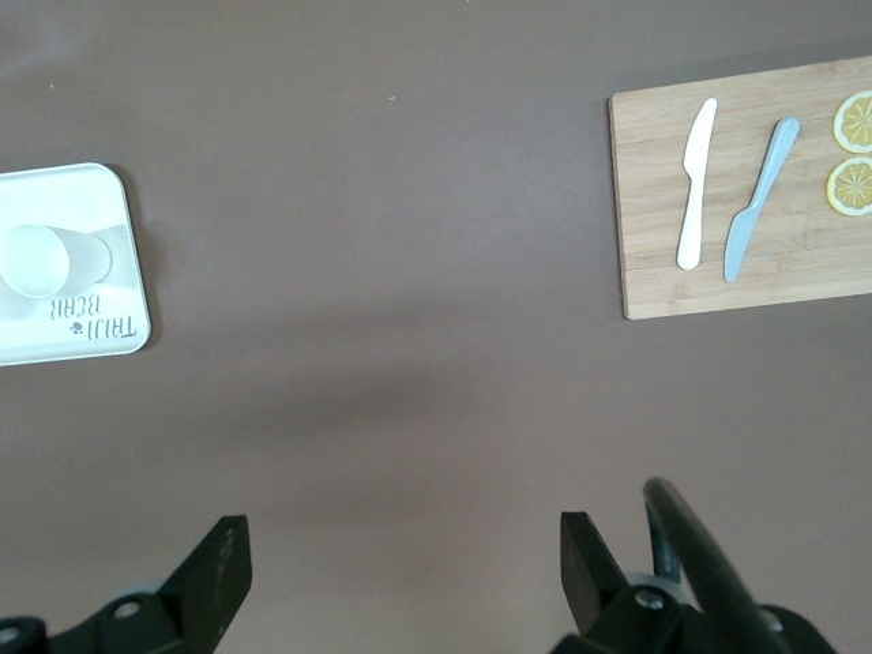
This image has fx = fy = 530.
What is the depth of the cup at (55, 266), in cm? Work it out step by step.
True size ≈ 6.8 cm
Opposite edges: (55, 228), (55, 293)
Size in pixels = 293 - 228 = 65 px
Distance = focal length * true size / size in pixels = 530 * 6.8 / 65 = 55.4 cm
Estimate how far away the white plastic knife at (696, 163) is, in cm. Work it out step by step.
True size ≈ 16.9 cm
Opposite edges: (685, 269), (703, 103)
Size in pixels = sqrt((703 - 685)^2 + (269 - 103)^2) = 167 px
Distance = focal length * true size / size in pixels = 530 * 16.9 / 167 = 53.6 cm
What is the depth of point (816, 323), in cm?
57.9
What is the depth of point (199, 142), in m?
0.587
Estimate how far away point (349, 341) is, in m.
0.613
